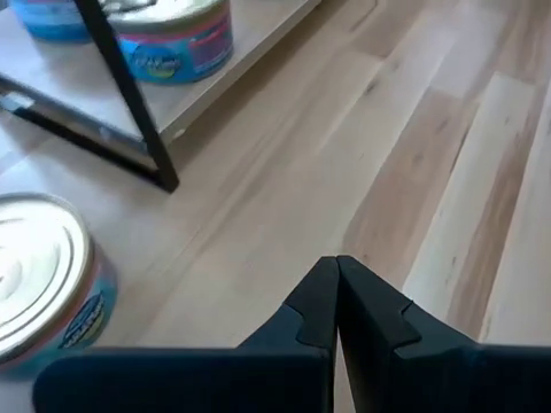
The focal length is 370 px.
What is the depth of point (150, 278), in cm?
20.6
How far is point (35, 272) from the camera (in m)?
0.16
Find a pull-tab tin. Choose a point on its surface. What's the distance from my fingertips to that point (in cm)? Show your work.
Where the fingertips would meet: pixel (340, 275), depth ≈ 11.0 cm
Pull-tab tin: pixel (5, 286), depth ≈ 15.8 cm
Forward = object depth - fingertip depth = 15.8 - 11.0 = 4.8 cm
Right of the fingertips ≈ -13.9 cm
Down from the fingertips ≈ 1.4 cm
Straight-line distance = √(forward² + right² + down²) = √(4.8² + (-13.9)² + 1.4²) = 14.8 cm
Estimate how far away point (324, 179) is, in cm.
24.7
